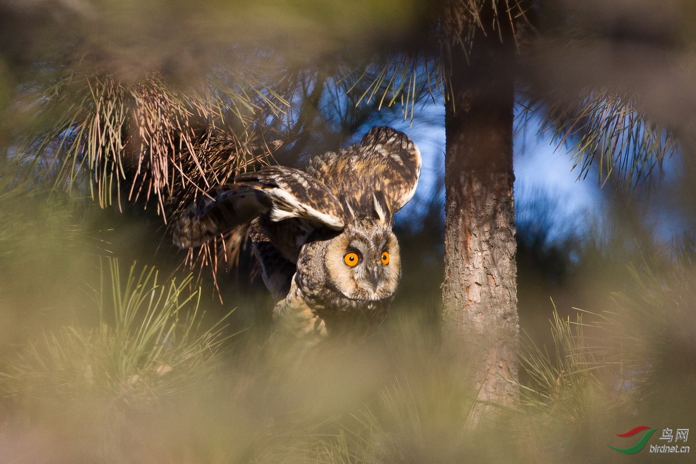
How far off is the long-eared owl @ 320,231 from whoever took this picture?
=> 474 mm.
